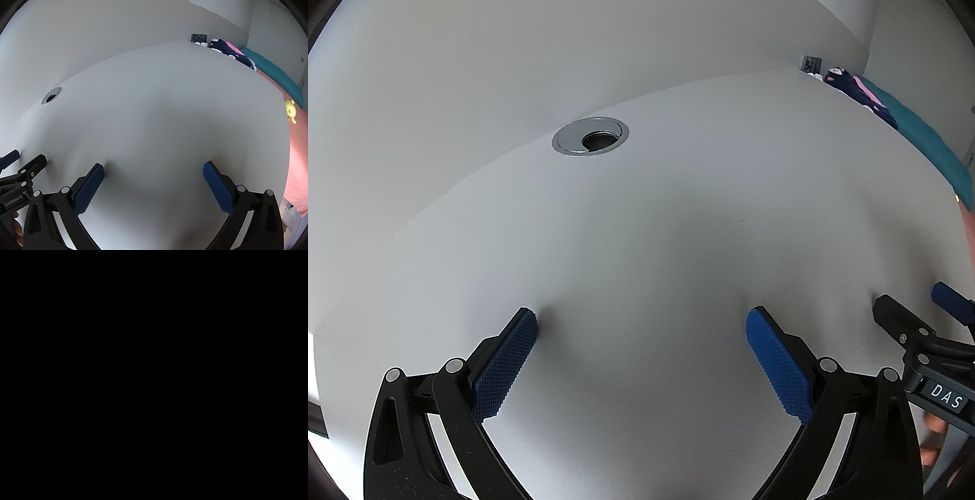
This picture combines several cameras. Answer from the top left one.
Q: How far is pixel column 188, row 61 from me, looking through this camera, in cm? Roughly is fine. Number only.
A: 28
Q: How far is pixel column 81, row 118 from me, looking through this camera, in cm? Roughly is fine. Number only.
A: 16
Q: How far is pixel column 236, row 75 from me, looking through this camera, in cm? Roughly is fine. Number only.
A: 25
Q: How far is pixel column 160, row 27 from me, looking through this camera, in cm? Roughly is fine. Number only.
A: 34
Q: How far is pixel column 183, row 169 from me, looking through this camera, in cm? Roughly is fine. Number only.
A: 11
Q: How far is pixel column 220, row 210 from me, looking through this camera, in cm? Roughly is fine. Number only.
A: 8
